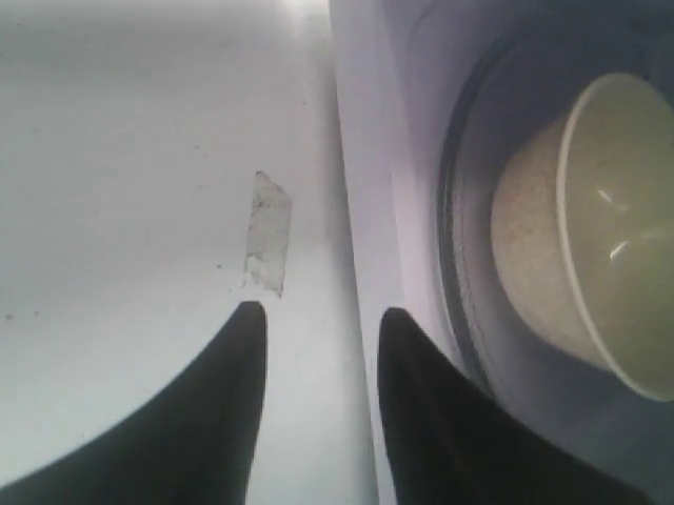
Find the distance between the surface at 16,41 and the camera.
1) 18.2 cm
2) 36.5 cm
1)
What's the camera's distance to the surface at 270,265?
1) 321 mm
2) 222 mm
2)
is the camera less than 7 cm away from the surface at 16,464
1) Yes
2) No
2)
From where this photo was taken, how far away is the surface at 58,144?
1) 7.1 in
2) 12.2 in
1)
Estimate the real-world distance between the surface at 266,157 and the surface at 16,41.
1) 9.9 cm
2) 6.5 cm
1)
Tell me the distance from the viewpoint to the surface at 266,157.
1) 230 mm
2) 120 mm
1)
